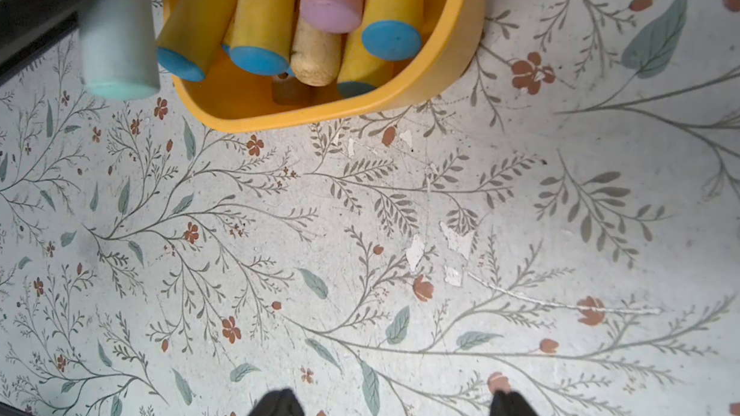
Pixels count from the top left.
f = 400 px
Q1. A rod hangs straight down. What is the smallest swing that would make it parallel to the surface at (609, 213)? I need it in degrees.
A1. About 90°.

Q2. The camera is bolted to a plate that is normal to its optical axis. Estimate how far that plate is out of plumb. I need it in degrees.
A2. About 59°.

